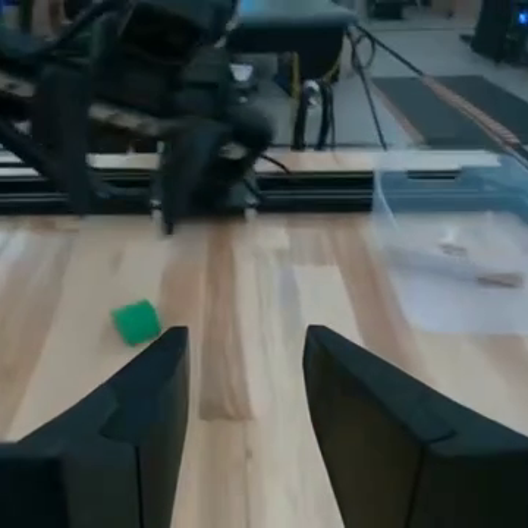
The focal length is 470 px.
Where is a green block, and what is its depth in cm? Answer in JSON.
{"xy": [135, 320], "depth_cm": 39.6}
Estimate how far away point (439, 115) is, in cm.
347.6
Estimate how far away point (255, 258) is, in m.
0.490
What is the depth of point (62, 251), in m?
0.512
